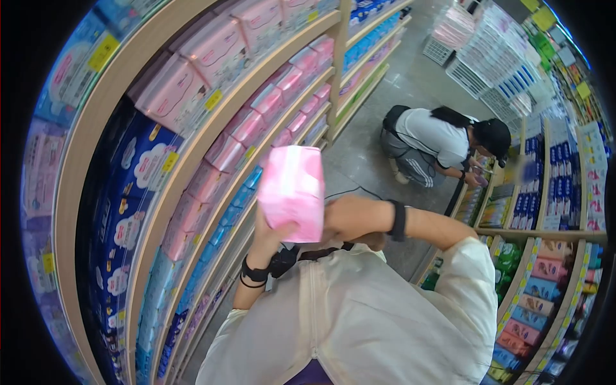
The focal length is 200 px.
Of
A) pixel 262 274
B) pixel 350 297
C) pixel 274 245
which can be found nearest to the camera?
pixel 350 297

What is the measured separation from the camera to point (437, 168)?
1.048 metres

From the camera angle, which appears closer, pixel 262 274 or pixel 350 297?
pixel 350 297

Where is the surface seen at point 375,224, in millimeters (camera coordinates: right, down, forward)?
(88, 36, 309)

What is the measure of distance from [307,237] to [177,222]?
0.411m

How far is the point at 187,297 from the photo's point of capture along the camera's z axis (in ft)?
2.235

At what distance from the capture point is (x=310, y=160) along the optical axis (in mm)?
232

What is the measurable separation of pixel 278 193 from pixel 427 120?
110.2 centimetres

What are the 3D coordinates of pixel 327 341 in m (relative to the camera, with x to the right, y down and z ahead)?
(0.007, 0.146, 0.171)

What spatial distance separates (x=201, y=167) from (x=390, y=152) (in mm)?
1227

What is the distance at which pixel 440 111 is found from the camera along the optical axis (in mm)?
925

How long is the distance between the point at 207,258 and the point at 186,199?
344 mm

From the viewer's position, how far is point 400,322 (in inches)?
6.72

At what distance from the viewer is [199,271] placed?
664mm

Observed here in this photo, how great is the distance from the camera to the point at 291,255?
378mm

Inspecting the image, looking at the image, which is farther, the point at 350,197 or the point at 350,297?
the point at 350,197

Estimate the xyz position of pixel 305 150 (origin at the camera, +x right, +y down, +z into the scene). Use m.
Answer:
(-0.020, -0.067, 0.243)

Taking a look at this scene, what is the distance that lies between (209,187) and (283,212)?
1.112 feet

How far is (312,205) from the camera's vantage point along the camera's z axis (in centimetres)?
20.6

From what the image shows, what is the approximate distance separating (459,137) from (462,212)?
704 millimetres

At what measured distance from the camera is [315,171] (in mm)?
228

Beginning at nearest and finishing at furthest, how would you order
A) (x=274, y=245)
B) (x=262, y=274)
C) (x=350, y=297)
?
(x=350, y=297), (x=274, y=245), (x=262, y=274)
